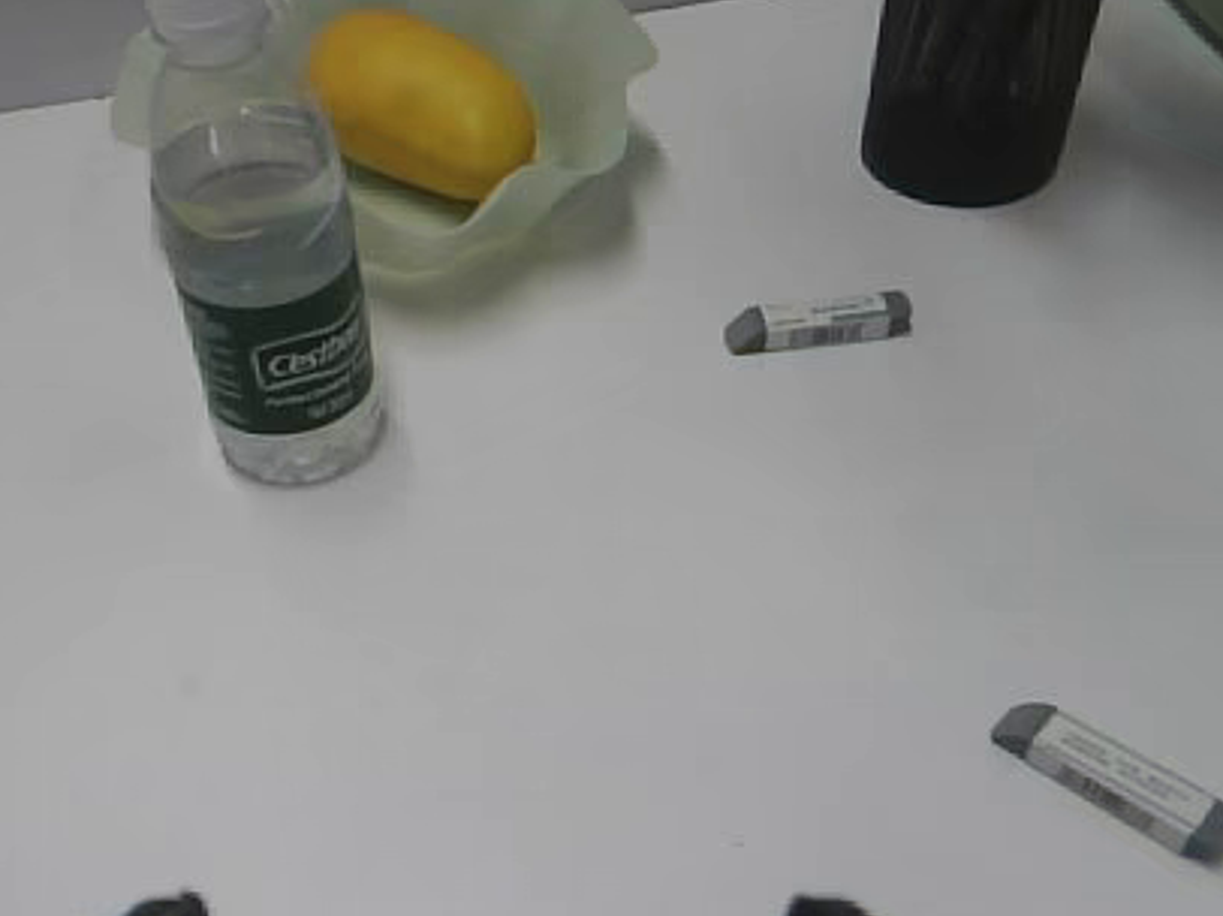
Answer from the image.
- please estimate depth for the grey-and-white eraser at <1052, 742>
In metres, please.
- 0.410 m from the camera.
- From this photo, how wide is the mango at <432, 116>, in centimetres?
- It's about 6.0 cm across.
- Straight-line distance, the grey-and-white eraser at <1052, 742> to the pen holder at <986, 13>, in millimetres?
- Straight line: 280 mm.
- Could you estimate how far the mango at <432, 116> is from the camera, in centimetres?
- It's 57.7 cm away.
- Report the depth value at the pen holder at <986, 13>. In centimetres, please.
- I'd say 53.5 cm.
